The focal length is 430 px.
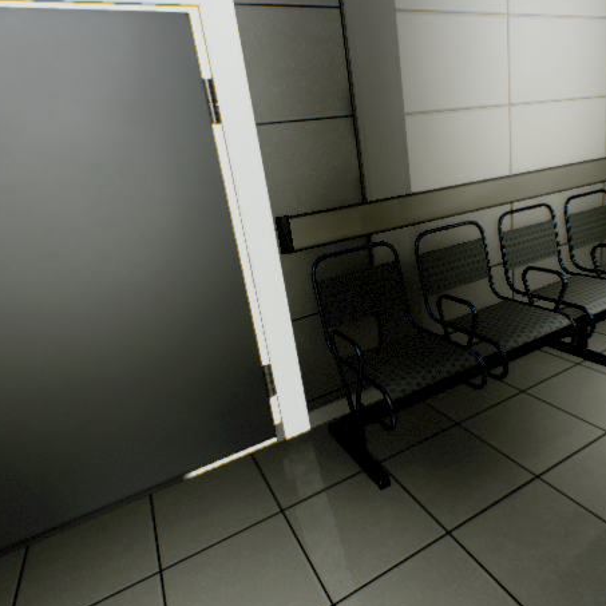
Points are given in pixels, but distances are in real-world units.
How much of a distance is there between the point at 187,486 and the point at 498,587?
1451mm

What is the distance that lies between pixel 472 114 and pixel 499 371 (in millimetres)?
1601

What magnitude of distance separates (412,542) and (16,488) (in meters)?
1.65

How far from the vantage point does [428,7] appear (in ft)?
7.15

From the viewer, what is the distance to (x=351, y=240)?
231 centimetres

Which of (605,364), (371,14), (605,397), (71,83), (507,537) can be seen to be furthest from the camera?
(605,364)

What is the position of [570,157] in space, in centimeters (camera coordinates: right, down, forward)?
(191, -104, 283)

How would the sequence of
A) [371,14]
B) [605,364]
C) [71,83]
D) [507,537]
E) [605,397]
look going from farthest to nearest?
[605,364] → [605,397] → [371,14] → [71,83] → [507,537]

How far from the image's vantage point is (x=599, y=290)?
2.40 meters

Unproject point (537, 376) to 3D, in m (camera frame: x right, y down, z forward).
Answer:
(1.45, 0.45, 2.51)

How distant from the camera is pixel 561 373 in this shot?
8.14ft

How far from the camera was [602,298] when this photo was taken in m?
2.29

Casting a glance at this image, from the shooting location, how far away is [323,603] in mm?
1475

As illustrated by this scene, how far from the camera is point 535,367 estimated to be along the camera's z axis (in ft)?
8.55

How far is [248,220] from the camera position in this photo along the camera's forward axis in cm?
205

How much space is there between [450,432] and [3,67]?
243 cm

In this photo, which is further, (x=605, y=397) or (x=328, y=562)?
(x=605, y=397)

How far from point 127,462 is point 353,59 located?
2.21 metres

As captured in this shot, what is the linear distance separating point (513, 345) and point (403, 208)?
0.94 m

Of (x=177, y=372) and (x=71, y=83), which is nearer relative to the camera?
(x=71, y=83)

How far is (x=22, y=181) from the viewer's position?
1.72m

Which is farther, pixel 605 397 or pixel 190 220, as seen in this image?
pixel 605 397

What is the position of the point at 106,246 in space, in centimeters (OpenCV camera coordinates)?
(-80, -24, 187)
